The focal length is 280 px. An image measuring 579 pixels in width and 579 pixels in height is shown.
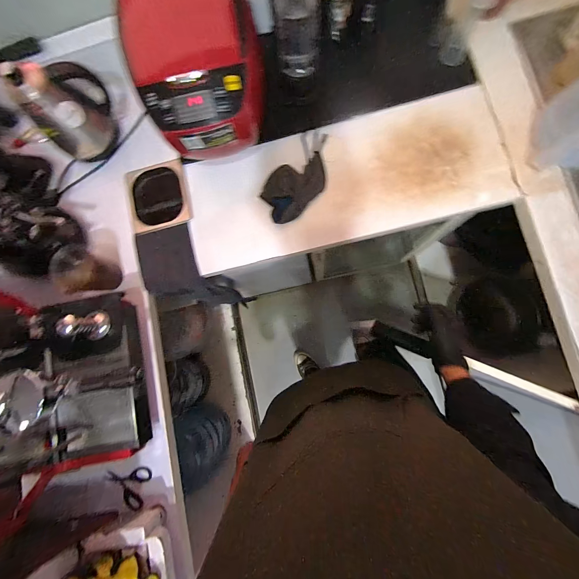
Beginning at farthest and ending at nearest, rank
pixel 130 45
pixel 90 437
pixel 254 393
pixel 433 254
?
pixel 254 393 > pixel 433 254 > pixel 90 437 > pixel 130 45

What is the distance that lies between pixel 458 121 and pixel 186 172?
66.8 cm

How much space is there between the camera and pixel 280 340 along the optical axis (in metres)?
1.52

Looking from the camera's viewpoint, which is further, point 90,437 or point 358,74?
point 358,74

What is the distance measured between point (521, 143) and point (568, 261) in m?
0.28

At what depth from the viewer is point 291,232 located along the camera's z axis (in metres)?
0.67

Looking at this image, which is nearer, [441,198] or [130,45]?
[130,45]

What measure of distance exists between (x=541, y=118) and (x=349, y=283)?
1017 millimetres

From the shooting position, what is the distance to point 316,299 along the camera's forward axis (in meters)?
1.54

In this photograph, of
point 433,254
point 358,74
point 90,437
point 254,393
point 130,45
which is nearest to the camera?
point 130,45

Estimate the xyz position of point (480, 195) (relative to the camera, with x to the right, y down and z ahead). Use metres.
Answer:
(0.434, -0.214, 0.633)

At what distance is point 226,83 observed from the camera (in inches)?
19.50

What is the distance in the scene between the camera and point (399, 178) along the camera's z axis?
0.66 m

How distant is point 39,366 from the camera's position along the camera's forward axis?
562 mm

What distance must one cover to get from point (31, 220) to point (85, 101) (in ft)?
1.01

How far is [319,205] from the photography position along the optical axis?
668 millimetres

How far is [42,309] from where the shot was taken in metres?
0.57

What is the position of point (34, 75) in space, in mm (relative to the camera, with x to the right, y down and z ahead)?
(-514, -431, 560)

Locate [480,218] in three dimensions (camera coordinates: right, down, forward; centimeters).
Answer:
(75.7, -28.1, 110.4)

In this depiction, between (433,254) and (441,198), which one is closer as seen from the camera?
(441,198)

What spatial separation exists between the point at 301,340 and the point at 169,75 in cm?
126.5

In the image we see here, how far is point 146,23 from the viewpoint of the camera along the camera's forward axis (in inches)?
18.72

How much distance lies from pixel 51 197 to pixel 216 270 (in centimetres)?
49.4
